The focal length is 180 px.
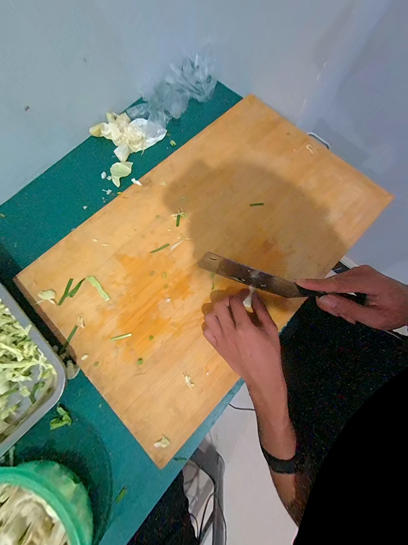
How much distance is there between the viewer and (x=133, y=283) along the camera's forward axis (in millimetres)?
333

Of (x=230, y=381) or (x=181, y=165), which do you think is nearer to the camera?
(x=230, y=381)

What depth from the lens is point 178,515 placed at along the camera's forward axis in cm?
44.1

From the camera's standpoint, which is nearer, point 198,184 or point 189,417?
point 189,417

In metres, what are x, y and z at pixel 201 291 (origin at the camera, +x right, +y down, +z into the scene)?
(-0.005, 0.036, 0.333)

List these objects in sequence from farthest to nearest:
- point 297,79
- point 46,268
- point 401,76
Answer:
point 297,79, point 401,76, point 46,268

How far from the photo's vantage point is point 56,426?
290 mm

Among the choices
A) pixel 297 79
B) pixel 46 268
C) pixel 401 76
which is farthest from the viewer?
pixel 297 79

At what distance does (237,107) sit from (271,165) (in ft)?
0.61

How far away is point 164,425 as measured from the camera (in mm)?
281

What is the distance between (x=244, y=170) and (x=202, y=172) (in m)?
0.09

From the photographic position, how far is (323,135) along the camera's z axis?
646 mm

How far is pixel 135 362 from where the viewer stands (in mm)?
304

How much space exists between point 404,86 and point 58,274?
2.738 feet

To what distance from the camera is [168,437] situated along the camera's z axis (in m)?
0.28

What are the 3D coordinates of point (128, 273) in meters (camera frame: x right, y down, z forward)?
(-0.142, 0.003, 0.338)

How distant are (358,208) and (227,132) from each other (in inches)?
13.00

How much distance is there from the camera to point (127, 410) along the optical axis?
28.7 cm

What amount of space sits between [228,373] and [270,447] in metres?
0.12

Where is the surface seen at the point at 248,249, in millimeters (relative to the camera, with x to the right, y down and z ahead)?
(87, -44, 352)

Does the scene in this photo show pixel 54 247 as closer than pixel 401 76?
Yes

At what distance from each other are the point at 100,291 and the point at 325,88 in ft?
2.63

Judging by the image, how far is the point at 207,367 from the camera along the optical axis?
12.01 inches
